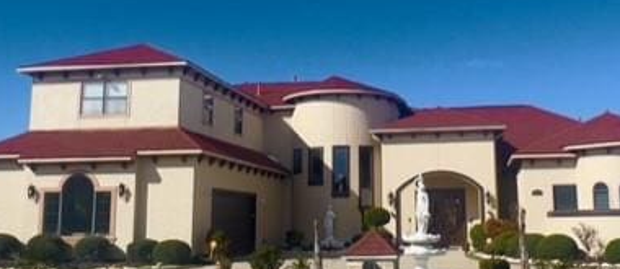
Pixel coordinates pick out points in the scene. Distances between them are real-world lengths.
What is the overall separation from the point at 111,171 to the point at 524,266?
14530 millimetres

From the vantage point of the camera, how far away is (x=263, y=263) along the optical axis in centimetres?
1559

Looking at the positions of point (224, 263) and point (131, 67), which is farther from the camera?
point (131, 67)

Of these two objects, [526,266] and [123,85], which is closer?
[526,266]

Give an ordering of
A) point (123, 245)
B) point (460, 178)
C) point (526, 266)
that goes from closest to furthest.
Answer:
point (526, 266), point (123, 245), point (460, 178)

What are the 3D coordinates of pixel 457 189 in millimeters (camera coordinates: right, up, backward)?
(6450, -2429, -29859)

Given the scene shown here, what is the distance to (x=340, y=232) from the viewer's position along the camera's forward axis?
100 ft

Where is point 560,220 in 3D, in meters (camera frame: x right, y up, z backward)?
(8.89, -3.08, -24.02)

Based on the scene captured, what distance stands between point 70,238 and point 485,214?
15592 millimetres

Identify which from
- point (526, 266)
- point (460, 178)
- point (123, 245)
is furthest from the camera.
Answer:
point (460, 178)

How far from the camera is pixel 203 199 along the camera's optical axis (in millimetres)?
23841

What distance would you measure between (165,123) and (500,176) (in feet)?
46.3

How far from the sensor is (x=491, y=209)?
27701mm

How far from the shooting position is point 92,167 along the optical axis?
23.7 metres

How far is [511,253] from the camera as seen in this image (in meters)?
22.4

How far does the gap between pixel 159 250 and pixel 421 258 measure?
33.1 feet

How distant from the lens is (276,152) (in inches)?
1272

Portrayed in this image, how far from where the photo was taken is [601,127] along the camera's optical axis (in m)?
25.2

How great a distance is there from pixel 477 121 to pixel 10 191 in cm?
1770

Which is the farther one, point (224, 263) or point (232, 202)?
point (232, 202)

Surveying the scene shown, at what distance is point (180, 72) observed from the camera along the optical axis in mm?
25267

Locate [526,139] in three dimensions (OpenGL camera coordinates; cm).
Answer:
(988, -24, -3090)

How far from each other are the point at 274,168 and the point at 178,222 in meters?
7.37
